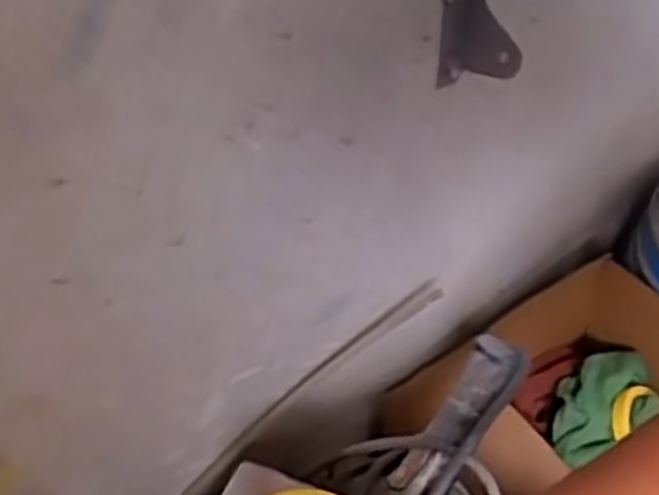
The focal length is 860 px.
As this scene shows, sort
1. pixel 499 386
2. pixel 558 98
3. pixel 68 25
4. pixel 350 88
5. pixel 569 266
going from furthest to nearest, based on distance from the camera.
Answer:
pixel 569 266
pixel 558 98
pixel 499 386
pixel 350 88
pixel 68 25

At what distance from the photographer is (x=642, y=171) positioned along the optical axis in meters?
1.006

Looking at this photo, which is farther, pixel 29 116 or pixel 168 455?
pixel 168 455

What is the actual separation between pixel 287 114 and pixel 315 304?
0.195 m

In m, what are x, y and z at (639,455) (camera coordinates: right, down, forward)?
(0.132, 0.088, 0.350)

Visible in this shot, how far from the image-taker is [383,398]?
835mm

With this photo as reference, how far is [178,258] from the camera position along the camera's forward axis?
533mm

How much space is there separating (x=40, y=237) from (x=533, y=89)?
21.86 inches

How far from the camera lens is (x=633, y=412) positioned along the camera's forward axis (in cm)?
92.0

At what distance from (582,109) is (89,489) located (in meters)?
0.612

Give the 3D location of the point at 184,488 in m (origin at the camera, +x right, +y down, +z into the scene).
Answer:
(-0.108, 0.184, 0.686)

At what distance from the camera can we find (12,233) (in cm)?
44.1

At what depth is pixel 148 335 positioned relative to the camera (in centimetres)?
55.7

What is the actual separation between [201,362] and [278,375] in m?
0.096

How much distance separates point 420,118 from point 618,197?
0.496 m

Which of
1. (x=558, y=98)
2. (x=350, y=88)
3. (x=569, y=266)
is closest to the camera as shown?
(x=350, y=88)

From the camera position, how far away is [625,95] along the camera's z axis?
0.903 meters

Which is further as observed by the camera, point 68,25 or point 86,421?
point 86,421

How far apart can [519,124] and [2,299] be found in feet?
1.929

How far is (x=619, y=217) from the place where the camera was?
105.4 centimetres

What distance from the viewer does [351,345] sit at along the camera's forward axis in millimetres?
735

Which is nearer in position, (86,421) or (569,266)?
(86,421)

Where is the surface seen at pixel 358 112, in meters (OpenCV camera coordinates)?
(0.021, -0.089, 0.565)
